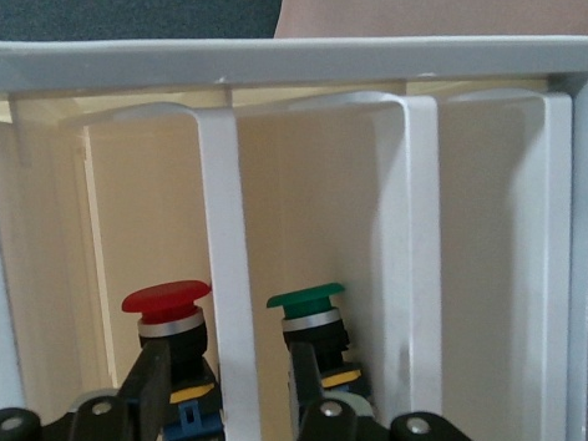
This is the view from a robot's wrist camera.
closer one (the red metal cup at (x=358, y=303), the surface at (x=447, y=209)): red metal cup not visible
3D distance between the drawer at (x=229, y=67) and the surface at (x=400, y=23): 23 cm
